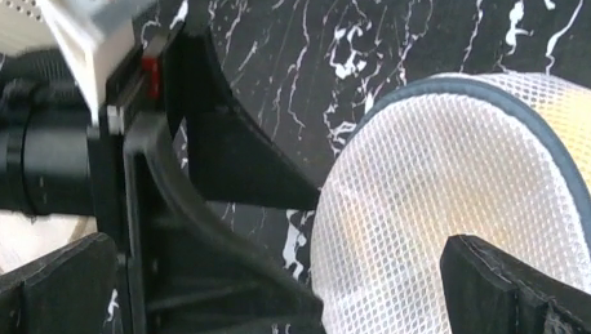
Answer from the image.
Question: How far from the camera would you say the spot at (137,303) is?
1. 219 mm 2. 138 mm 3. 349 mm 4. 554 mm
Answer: 1

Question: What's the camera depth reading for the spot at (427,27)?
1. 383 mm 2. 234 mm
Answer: 1

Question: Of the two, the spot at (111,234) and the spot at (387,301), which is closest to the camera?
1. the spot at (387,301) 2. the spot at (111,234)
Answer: 2

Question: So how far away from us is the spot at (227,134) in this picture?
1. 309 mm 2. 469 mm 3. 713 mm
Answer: 1

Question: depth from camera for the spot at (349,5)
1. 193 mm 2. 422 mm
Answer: 2

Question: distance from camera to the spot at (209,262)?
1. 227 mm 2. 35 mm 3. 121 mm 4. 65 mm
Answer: 1

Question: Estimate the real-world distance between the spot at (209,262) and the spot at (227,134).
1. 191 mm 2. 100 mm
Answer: 2

